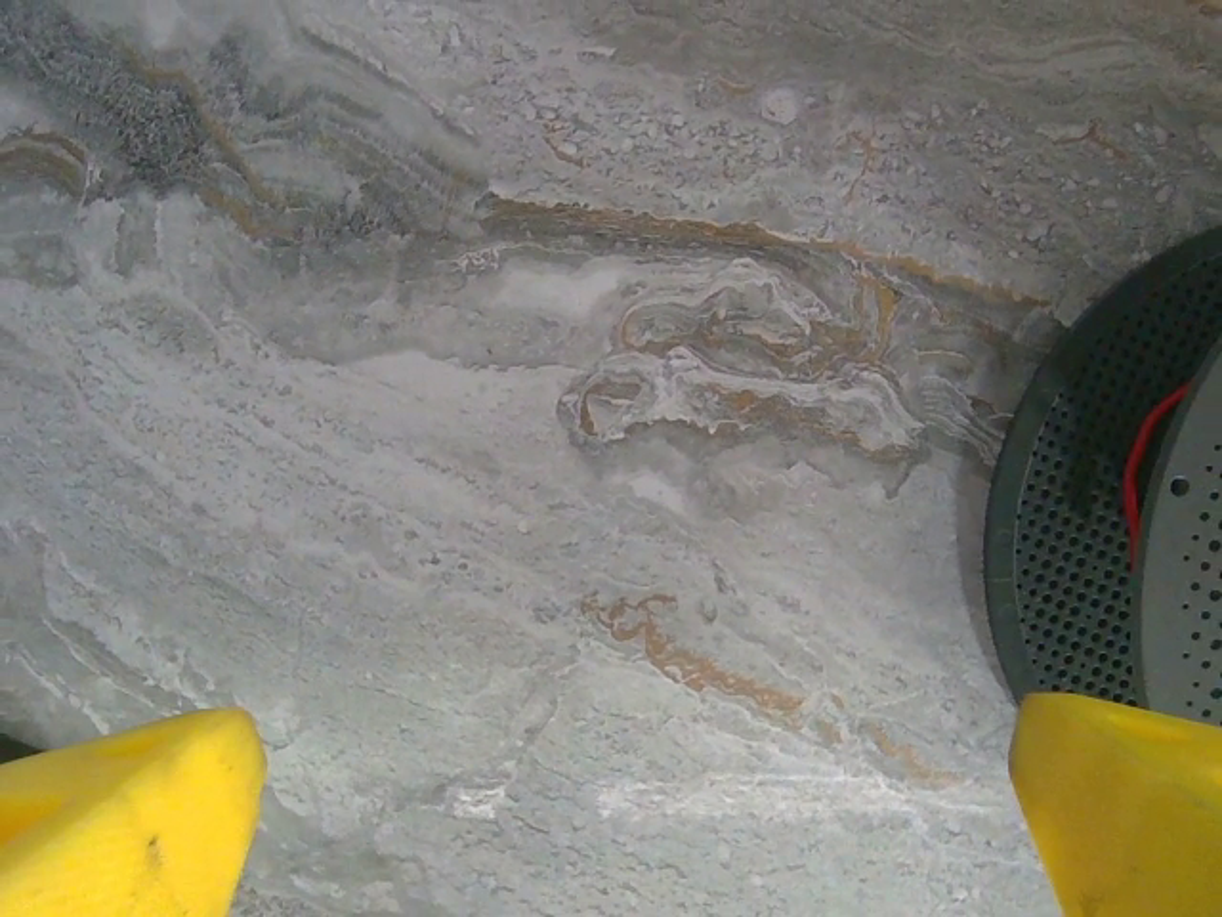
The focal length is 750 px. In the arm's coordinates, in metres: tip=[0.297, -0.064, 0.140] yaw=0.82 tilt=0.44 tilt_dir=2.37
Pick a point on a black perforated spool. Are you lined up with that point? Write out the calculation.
Black perforated spool: at (1058, 591)
Where the gripper would land: (626, 575)
Error right in the image ~ 0.126 m
Error up in the image ~ -0.005 m
Image right, in the arm's axes = (cos(yaw), sin(yaw)) = (cos(0.82), sin(0.82)) = (0.682, 0.731)
Image up, in the arm's axes = (-sin(yaw), cos(yaw)) = (-0.731, 0.682)
Move = error right * image right + error up * image up = 0.126 * (0.682, 0.731) + (-0.005) * (-0.731, 0.682) = (0.090, 0.089) m
New position = tip + move = (0.297, -0.064) + (0.090, 0.089) = (0.387, 0.025) m
Length of the move = sqrt(0.090**2 + 0.089**2) = 0.127 m
Lined up (within 0.02 m)? 0.127 >= 0.02, so no
